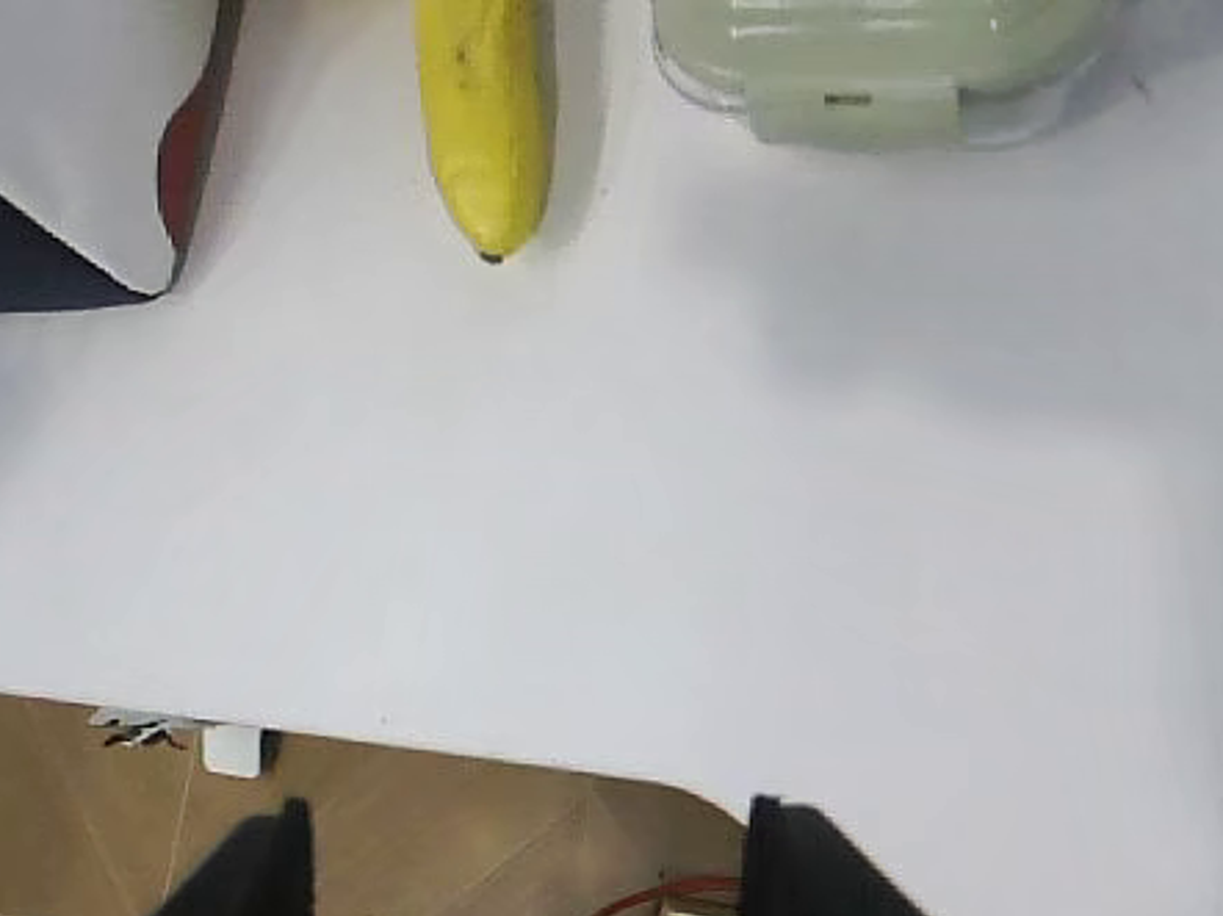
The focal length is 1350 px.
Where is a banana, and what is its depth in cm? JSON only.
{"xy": [485, 117], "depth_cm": 35.1}
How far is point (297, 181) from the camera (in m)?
0.411
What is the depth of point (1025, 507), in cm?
31.3
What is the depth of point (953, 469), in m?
0.321
